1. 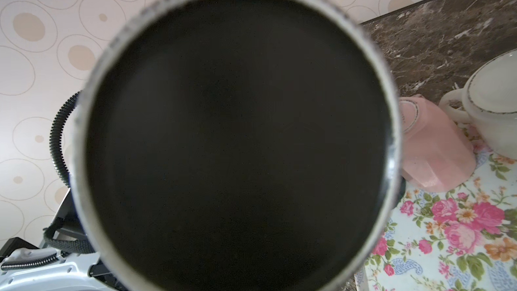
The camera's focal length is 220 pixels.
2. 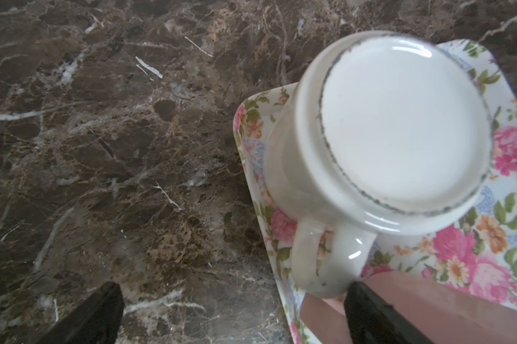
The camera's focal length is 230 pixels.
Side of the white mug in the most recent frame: right.
